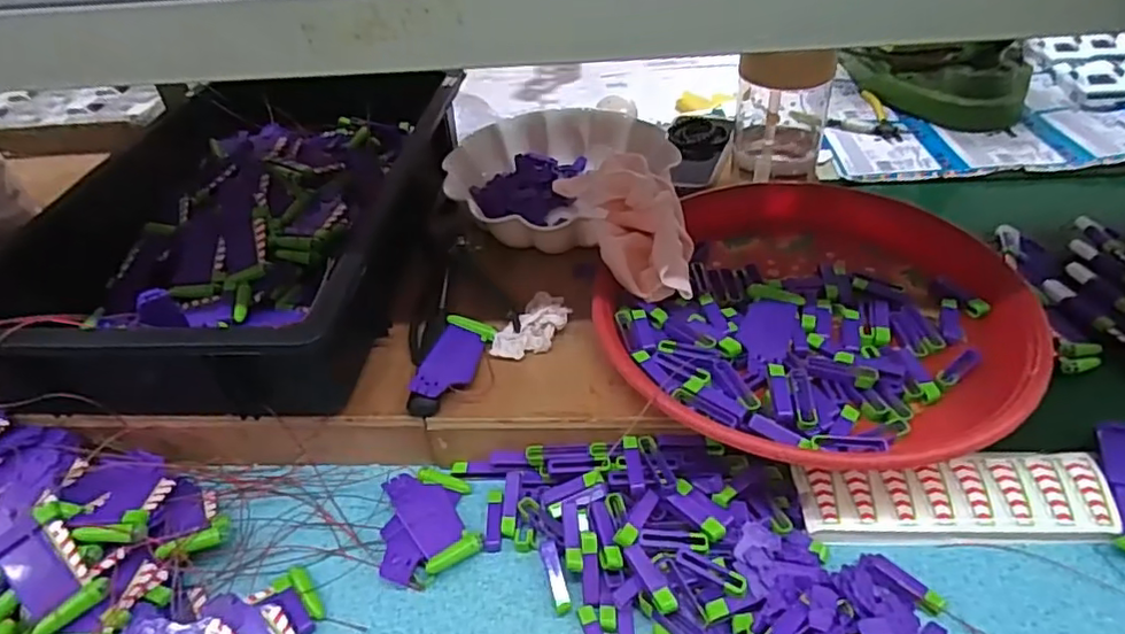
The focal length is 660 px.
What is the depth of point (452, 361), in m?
0.501
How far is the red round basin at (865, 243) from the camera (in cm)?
52.4
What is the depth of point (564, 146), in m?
0.626
